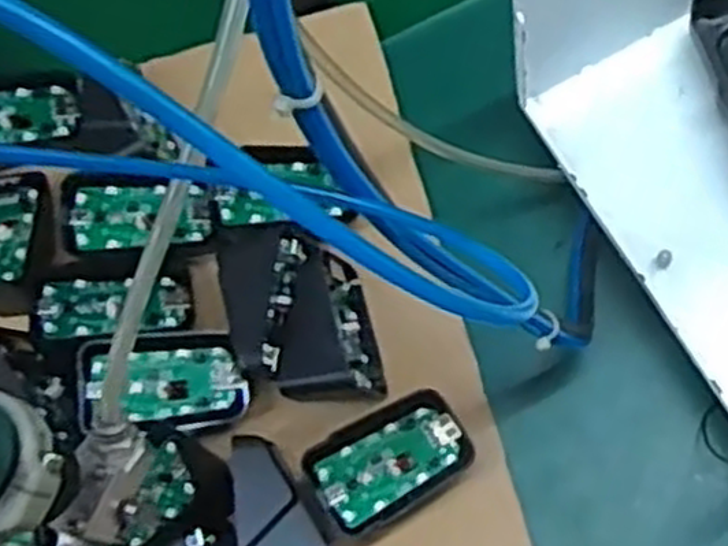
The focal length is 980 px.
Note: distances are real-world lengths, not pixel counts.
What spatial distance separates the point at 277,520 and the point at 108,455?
4.20 inches

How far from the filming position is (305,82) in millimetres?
244

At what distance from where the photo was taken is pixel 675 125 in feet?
1.527

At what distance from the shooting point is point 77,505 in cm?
33.6

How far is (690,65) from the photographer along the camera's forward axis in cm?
47.3

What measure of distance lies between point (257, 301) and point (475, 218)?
0.397 feet

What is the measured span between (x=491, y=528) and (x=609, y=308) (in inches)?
4.73

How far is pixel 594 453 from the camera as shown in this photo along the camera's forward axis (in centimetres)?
45.1

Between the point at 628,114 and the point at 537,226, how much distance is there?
0.076 m

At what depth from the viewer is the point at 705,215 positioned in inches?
17.70

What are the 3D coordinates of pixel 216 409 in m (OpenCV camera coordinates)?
(-0.063, 0.062, 0.471)

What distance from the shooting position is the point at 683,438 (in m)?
0.445

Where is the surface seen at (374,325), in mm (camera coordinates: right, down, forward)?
(8, 25, 490)

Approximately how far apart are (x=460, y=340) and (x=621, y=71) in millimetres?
159

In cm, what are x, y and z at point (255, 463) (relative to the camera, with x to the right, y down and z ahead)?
(-4.3, 8.2, 44.1)

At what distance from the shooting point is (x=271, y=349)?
0.461 m

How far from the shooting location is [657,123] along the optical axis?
468mm
